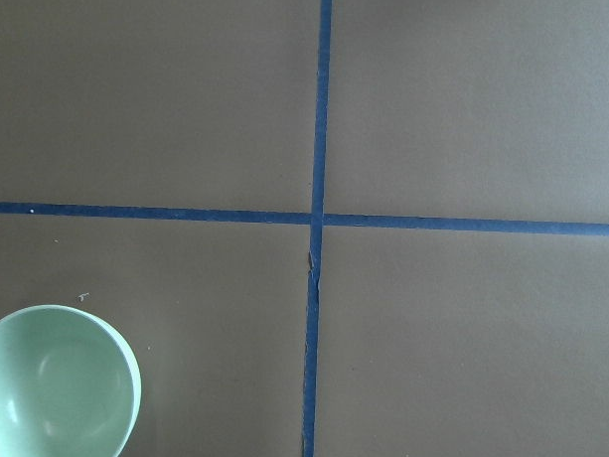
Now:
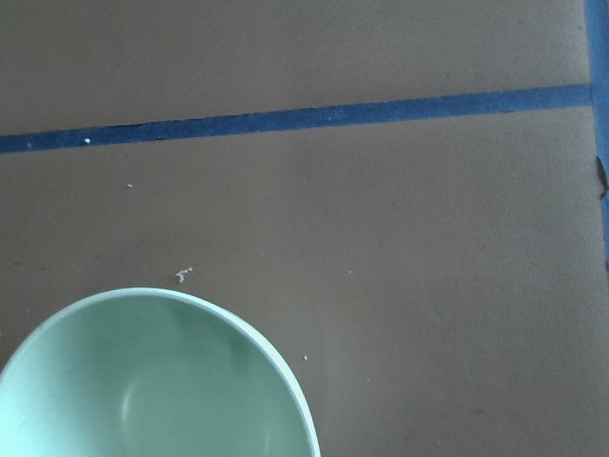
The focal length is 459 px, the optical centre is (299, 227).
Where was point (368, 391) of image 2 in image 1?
[180, 368]
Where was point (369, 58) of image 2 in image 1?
[200, 184]
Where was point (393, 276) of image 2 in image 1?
[201, 306]
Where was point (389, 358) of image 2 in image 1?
[194, 350]
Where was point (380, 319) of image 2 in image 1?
[191, 329]
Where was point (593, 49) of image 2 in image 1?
[314, 195]
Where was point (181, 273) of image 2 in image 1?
[82, 295]
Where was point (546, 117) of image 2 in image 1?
[287, 228]
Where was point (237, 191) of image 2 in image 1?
[120, 250]
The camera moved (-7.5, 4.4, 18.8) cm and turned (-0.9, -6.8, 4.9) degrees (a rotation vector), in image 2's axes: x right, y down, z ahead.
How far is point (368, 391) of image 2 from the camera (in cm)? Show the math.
Same point in image 1: (180, 368)
Lens distortion: small
Without the rotation = (180, 368) rotated by (0.9, 6.8, -4.9) degrees = (249, 364)
Shift in x = 249 − 368 = -119 px
Pixels from centre = 249 − 299 = -50 px
Depth = (focal length × move right − pixels from centre × move ahead) / shift = (459 × (-7.5) − (-50) × 18.8) / (-119) = (-3442.5 − (-940)) / (-119) = -2502.5 / (-119) = 21.0 cm
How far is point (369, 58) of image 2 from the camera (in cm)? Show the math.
Same point in image 1: (200, 184)
Lens distortion: small
Without the rotation = (200, 184) rotated by (0.9, 6.8, -4.9) degrees = (252, 184)
Shift in y = 184 − 58 = 126 px
Pixels from centre = 184 − 227 = -43 px
Depth = (focal length × move down − pixels from centre × move ahead) / shift = (459 × 4.4 − (-43) × 18.8) / 126 = (2019.6 − (-808.4)) / 126 = 2828 / 126 = 22.4 cm
